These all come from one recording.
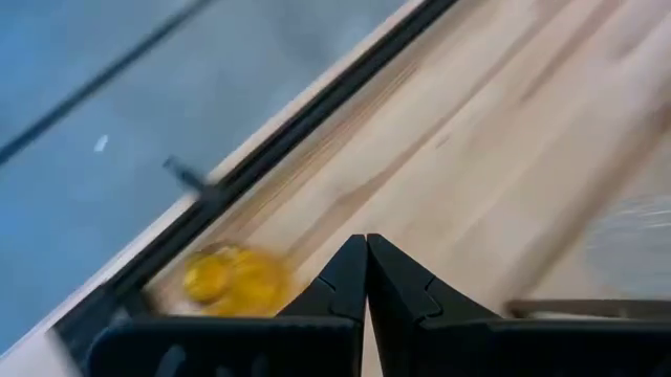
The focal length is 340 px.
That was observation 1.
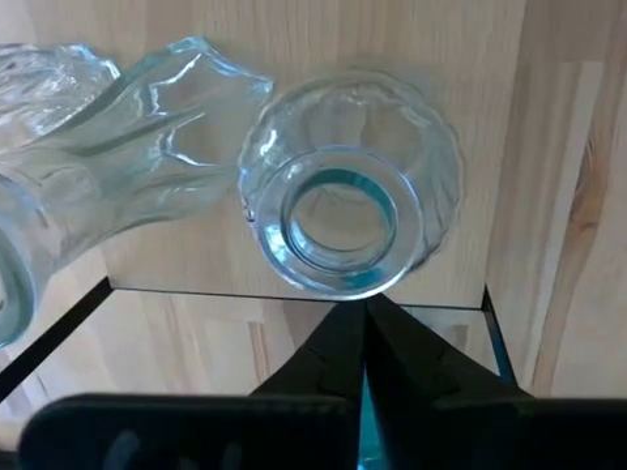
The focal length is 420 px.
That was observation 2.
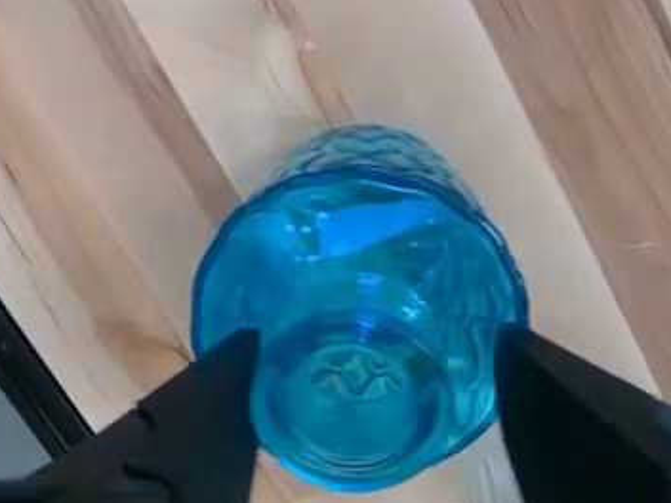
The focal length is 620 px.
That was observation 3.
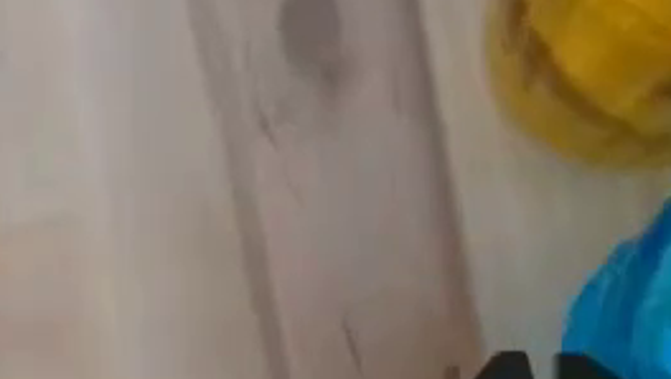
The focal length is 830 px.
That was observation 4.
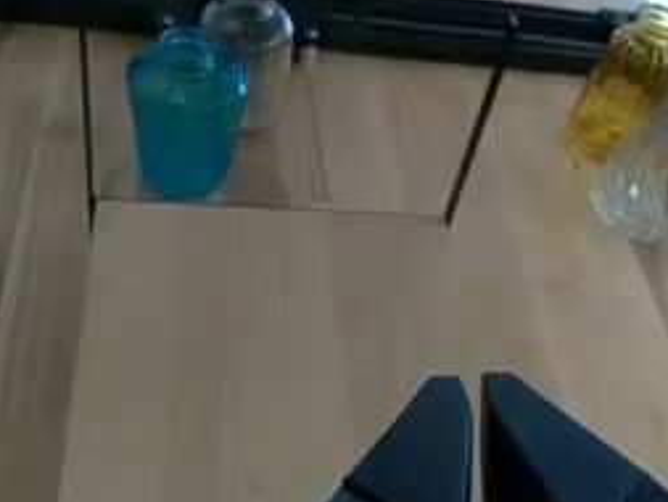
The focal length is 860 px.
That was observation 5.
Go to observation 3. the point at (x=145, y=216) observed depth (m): 0.20
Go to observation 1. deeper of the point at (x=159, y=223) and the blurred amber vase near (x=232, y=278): point at (x=159, y=223)
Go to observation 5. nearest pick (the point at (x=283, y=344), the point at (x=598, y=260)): point at (x=283, y=344)
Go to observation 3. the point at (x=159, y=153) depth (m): 0.19
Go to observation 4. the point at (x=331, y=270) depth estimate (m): 0.22
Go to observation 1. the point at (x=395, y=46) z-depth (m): 0.37
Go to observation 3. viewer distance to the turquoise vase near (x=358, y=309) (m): 0.10
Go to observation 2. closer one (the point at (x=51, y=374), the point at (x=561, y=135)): point at (x=561, y=135)
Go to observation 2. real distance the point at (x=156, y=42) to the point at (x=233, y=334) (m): 0.19
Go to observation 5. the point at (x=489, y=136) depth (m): 0.65
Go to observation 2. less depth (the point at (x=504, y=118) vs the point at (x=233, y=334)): point at (x=504, y=118)
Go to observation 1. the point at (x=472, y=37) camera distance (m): 0.38
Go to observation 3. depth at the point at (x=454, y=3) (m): 0.17
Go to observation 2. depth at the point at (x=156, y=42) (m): 0.17
